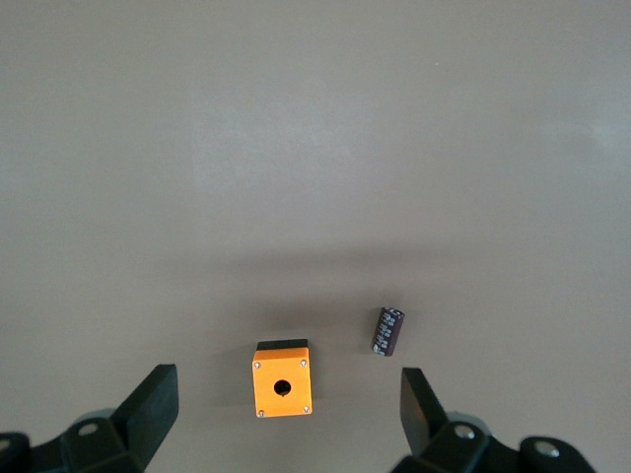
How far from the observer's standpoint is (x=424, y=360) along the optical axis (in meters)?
0.553

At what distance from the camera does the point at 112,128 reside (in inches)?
19.41

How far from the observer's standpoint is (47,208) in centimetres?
50.3

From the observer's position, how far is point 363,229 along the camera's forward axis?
1.720 ft

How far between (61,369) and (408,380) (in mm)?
573

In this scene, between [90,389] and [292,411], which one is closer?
[292,411]

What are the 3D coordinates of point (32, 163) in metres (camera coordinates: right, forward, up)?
(-0.374, 0.494, 0.098)

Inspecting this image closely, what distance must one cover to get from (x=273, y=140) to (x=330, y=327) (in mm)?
270

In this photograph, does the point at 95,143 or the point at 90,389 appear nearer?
the point at 95,143

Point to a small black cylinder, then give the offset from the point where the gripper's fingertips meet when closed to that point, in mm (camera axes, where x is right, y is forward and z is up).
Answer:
[388, 330], offset (106, 350, -65)

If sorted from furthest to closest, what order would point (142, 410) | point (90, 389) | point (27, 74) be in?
point (90, 389), point (27, 74), point (142, 410)

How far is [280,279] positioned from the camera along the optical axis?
528 mm

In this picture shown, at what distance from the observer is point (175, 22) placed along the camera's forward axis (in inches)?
18.86

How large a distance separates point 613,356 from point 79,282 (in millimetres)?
778

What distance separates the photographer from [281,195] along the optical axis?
1.685 feet

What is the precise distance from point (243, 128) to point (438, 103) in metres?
0.261

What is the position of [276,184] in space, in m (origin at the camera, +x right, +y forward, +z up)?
(-0.055, 0.511, 0.071)

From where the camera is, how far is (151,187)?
50.5cm
